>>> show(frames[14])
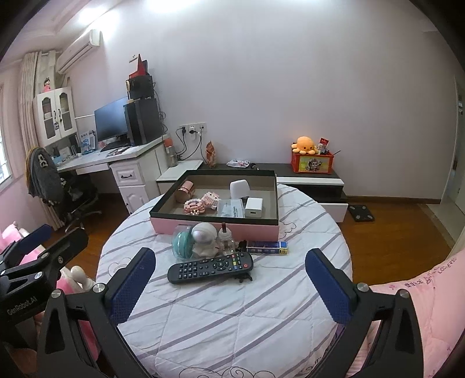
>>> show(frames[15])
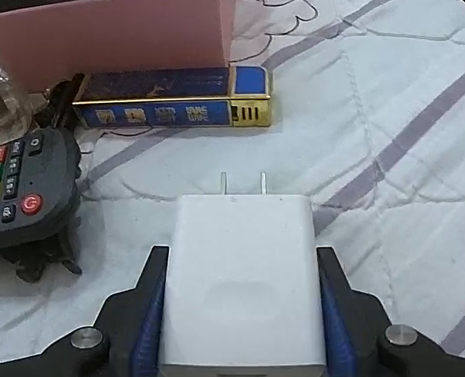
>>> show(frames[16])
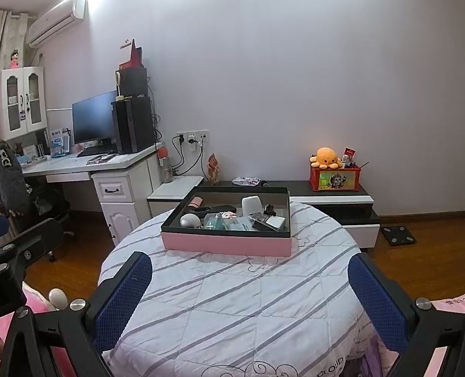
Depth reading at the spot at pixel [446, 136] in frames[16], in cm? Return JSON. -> {"result_cm": 133.3}
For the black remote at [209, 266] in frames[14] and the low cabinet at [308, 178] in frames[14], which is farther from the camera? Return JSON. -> {"result": "low cabinet"}
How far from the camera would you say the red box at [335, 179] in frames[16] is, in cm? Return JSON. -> {"result_cm": 145.1}
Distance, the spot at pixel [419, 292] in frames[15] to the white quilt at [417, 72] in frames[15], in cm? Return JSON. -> {"result_cm": 10.5}
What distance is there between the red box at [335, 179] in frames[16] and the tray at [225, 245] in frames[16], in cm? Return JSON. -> {"result_cm": 120.5}
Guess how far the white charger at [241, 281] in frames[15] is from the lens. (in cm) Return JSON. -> {"result_cm": 10.0}
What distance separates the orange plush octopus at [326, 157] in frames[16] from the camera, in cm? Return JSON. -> {"result_cm": 142.1}
